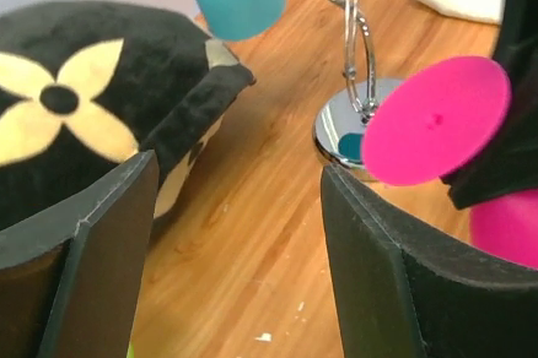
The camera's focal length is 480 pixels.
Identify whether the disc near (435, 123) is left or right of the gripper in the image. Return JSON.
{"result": "right"}
